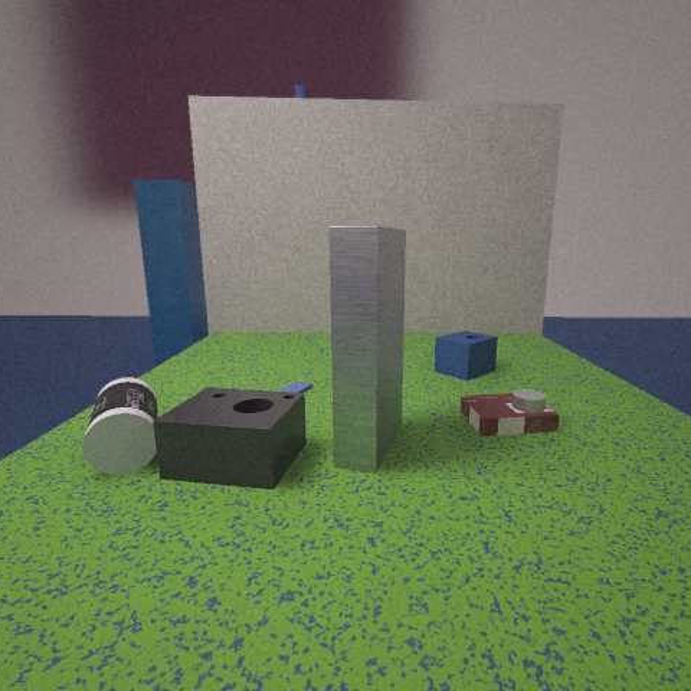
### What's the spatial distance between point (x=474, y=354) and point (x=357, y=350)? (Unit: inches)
13 inches

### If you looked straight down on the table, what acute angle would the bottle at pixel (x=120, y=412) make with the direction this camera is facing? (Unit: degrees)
23 deg

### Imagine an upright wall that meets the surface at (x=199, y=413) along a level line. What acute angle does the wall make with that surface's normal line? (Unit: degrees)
0 deg

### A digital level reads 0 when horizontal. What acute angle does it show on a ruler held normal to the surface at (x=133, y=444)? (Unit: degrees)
0 deg

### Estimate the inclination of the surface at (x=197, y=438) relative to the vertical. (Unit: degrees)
0 deg

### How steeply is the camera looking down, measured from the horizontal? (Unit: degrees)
14 deg

